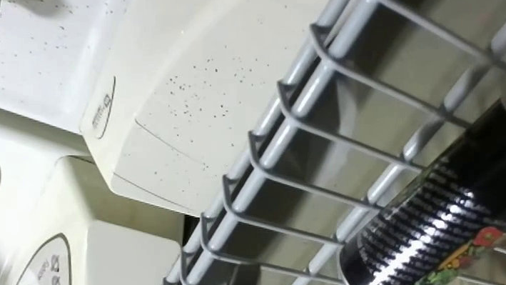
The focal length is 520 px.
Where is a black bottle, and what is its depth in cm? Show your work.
Location: (452, 215)
Opposite edges: (417, 176), (483, 252)
Apparent size = √((483 - 417)² + (252 - 176)²) = 101 px
Real size ≈ 3.6 cm
Distance = focal length · real size / apparent size = 520 · 3.6 / 101 = 18.5 cm
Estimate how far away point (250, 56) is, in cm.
40.2
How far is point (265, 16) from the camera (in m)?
0.37
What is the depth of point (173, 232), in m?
0.55
